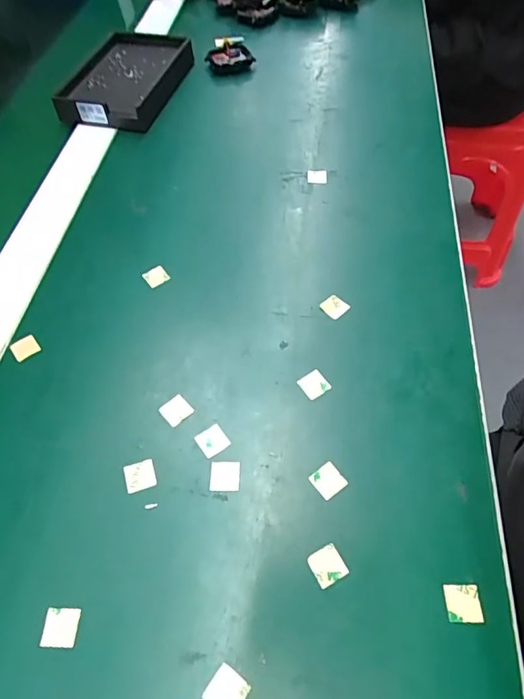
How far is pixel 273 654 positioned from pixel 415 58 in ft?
1.770

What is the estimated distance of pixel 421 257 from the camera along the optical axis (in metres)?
0.337

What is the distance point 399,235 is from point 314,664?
28.0 centimetres

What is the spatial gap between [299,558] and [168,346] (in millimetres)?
150

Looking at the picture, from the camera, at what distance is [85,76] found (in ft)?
1.492

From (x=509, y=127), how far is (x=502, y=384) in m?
0.659

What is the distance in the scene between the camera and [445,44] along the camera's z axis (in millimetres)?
881

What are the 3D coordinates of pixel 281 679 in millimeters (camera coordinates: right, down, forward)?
(9, 144, 201)

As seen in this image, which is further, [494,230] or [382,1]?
[494,230]

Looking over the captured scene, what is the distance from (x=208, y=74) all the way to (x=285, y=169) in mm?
180

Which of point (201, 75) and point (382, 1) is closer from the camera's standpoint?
point (201, 75)

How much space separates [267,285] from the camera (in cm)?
32.1

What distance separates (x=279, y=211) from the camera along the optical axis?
365 mm

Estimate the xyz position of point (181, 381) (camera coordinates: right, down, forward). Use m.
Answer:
(-0.049, 0.019, 0.282)

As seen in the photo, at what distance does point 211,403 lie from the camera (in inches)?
10.77

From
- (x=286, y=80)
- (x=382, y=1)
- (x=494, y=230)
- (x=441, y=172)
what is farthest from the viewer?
(x=494, y=230)

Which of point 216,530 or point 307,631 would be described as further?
point 216,530

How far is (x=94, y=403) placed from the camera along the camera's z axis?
27.6 cm

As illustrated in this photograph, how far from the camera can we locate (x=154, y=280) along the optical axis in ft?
1.068

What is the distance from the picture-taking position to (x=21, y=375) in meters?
0.287

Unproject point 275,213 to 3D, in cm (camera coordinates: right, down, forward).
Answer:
(1.0, -10.8, 36.5)

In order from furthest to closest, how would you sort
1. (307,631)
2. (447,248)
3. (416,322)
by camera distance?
1. (447,248)
2. (416,322)
3. (307,631)
